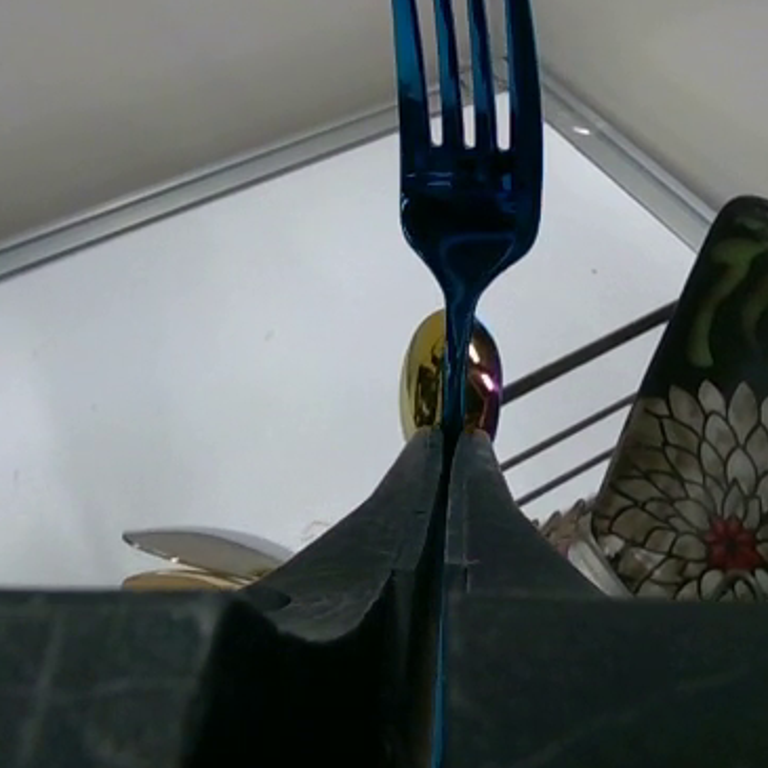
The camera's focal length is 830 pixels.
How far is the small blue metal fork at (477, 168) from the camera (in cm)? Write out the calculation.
Physical span ~ 2.3 cm
Endpoints: (401, 172), (541, 165)
Apparent span = sqrt((541 - 401)**2 + (172 - 165)**2) = 140 px
Depth = focal length * physical span / apparent span = 830 * 2.3 / 140 = 13.6 cm
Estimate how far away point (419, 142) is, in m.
0.134
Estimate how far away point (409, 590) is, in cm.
7.9
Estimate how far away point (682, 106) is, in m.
0.606
